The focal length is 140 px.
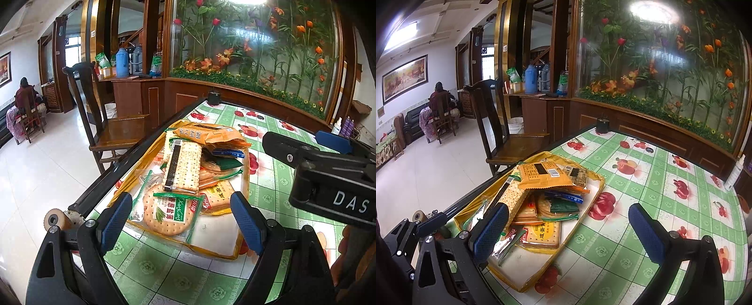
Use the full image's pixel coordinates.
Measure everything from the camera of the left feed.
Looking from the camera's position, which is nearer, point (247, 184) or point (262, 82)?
point (247, 184)

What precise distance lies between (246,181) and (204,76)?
1.267 metres

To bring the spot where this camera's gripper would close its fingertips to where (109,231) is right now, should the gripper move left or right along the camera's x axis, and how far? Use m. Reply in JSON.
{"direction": "left", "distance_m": 0.041}

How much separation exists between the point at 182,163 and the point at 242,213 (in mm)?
119

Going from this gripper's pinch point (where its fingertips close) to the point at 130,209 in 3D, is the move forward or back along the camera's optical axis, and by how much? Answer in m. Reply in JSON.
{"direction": "back", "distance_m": 0.026}

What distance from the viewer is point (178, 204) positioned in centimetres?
18.7

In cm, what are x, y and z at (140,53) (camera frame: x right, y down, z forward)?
(-43.0, -109.2, 125.1)

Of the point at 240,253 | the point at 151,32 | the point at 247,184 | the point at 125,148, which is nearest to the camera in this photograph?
the point at 240,253

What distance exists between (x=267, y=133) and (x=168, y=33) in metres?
1.514

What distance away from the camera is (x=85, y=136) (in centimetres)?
168.3

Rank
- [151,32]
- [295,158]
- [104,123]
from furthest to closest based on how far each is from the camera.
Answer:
[151,32]
[104,123]
[295,158]

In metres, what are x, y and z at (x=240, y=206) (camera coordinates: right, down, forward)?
(0.042, 0.037, 0.091)

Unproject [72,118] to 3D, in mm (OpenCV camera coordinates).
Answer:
(-2088, -684, 2183)

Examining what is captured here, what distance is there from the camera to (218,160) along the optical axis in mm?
258

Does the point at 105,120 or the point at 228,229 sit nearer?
the point at 228,229

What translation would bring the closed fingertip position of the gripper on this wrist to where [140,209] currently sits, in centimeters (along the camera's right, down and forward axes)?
(-5.0, 3.7, 4.1)

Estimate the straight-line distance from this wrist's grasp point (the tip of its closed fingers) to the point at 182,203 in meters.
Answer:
0.067

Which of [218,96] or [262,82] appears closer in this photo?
[218,96]

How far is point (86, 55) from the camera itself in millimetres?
1340

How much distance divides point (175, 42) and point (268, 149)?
1.525 meters

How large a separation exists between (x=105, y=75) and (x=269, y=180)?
6.316 ft

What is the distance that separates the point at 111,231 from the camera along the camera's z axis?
70mm

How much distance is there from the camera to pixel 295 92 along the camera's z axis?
38.17 inches

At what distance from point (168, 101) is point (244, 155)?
1349 millimetres

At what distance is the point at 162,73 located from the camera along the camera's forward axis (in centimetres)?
131.7

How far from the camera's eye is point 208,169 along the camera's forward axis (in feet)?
0.814

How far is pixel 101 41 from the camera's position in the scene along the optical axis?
4.137 ft
